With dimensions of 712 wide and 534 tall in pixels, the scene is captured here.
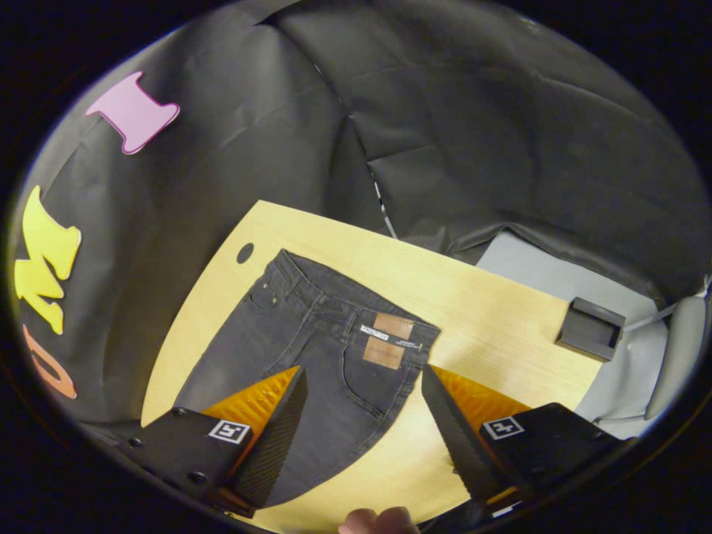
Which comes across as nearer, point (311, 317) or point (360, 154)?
point (311, 317)

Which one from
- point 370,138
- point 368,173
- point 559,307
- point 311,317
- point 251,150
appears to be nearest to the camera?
point 559,307

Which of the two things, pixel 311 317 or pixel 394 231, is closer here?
pixel 311 317

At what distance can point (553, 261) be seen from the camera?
0.900 m

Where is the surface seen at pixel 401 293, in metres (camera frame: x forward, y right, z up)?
(0.267, 0.052, -0.034)

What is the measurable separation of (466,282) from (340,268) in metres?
0.170

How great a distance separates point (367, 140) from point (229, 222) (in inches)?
22.73

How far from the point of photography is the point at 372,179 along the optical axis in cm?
96.1

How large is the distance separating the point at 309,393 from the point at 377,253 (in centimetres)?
21.8

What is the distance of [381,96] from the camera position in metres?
0.556

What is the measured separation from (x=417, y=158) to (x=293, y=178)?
47.4 cm

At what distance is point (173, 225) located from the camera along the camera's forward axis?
47.0 cm

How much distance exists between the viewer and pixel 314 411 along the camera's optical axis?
21.8 cm

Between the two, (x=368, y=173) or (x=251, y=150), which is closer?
(x=251, y=150)

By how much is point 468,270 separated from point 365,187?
0.796 m

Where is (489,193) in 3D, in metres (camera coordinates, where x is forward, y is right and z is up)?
(0.822, 0.545, 0.347)

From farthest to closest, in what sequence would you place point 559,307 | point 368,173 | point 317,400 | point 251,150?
point 368,173, point 251,150, point 317,400, point 559,307

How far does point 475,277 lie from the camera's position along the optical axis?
0.777 feet

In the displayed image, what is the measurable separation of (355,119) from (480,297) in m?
0.782

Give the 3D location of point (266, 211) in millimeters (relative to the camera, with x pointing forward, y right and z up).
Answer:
(533, -216, 152)

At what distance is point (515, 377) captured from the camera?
0.532 feet

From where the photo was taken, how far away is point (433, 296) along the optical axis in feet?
0.813

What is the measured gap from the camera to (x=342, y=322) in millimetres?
259
